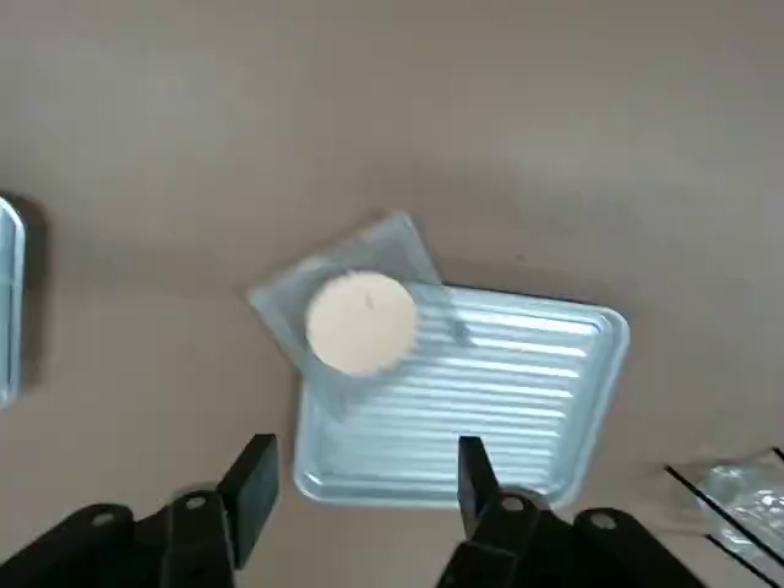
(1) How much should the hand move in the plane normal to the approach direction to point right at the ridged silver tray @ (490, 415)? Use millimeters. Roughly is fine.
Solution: The sideways and vertical offset from the gripper's axis to the ridged silver tray @ (490, 415) is 87 millimeters to the right and 80 millimeters down.
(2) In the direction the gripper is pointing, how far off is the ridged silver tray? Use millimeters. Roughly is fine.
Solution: 247 millimeters more.
